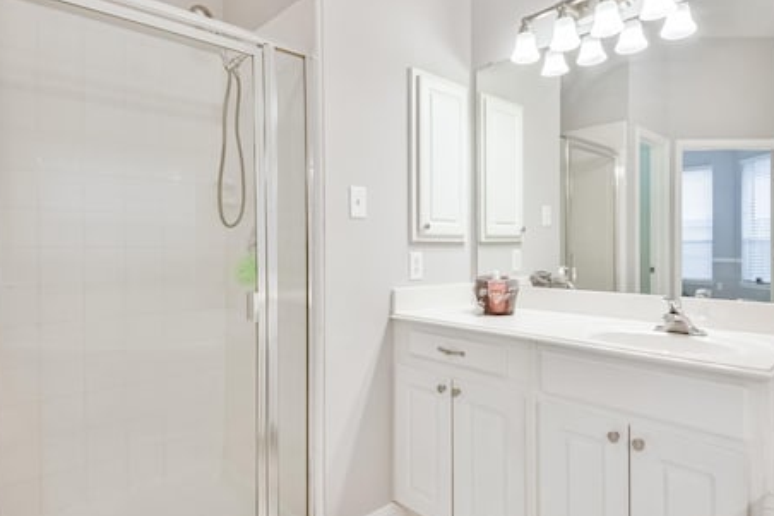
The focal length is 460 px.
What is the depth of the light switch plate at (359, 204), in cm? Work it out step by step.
Edge pixels: (358, 185), (358, 219)
Physical size: about 12.9 cm
Size in the image = 219 - 185 = 34 px
Distance from the camera = focal length * physical size / size in the image = 460 * 12.9 / 34 = 174.5 cm
